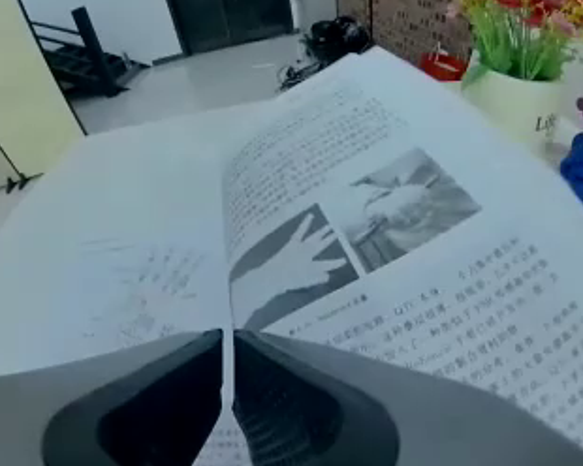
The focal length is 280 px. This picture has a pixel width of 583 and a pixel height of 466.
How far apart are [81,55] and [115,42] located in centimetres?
78.3

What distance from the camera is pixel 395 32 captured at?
1981 millimetres

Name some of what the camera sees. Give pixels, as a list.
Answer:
- page [380,228]

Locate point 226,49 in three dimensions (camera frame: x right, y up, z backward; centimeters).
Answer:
(-95.6, 296.1, -389.9)

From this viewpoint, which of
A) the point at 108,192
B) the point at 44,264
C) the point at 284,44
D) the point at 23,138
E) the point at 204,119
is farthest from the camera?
the point at 284,44

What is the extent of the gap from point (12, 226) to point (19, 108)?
2.189 metres

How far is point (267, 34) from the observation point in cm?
402.9

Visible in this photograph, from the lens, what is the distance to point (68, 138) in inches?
66.08

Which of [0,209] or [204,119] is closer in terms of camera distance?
[204,119]

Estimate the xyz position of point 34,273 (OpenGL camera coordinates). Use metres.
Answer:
(-0.248, -0.049, -0.209)

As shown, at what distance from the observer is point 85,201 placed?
278 mm

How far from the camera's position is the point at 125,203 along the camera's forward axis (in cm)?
26.9

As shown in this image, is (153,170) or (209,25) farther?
(209,25)

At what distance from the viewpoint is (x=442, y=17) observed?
1387mm

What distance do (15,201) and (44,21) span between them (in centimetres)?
383.4

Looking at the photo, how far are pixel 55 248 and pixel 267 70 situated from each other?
3213 millimetres

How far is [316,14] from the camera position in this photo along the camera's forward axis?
3175 mm

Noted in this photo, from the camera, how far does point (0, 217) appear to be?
1.556m
